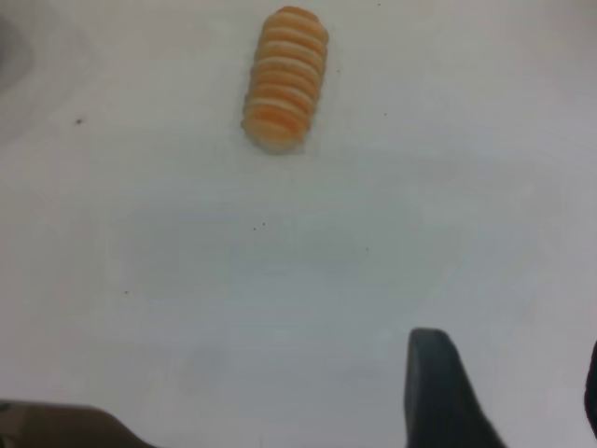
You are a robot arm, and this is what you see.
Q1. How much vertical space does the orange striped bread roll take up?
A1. 43 mm

